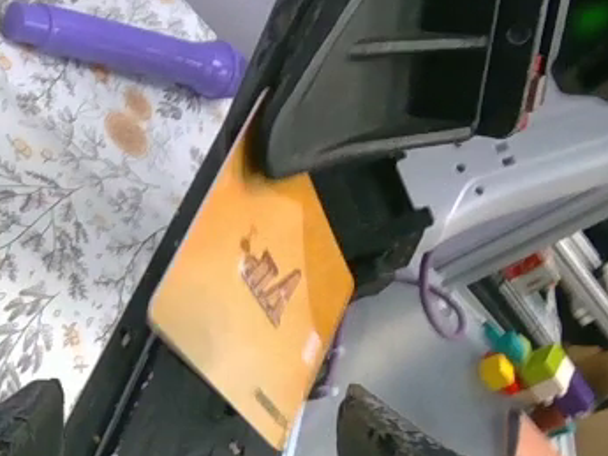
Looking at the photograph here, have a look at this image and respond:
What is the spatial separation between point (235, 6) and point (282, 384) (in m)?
0.640

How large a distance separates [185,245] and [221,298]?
1.7 centimetres

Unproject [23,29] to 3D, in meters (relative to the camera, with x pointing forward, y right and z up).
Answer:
(0.499, -0.187, 0.133)

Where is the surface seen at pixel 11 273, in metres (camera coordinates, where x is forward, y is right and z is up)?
(0.410, -0.165, -0.025)

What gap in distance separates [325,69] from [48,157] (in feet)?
1.184

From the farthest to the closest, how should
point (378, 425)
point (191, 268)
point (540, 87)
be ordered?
point (540, 87) > point (191, 268) > point (378, 425)

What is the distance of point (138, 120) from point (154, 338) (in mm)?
187

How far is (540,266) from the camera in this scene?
3.359ft

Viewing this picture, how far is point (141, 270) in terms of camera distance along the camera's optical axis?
50.0cm

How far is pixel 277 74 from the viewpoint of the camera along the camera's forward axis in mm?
161

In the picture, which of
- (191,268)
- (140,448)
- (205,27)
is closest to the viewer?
(191,268)

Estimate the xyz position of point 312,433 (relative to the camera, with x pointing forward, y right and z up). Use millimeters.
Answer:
(557, 6, -153)

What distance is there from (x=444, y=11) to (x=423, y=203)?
0.925ft

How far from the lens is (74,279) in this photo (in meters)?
0.447

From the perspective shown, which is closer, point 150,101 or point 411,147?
point 411,147

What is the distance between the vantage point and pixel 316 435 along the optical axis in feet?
1.831

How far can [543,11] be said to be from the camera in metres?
0.199

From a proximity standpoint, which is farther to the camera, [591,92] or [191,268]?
[591,92]

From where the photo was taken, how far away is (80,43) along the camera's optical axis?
0.535m

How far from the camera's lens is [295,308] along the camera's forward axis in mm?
184

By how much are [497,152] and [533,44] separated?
28.9cm

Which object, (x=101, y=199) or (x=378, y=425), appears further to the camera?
(x=101, y=199)

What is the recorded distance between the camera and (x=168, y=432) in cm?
44.3
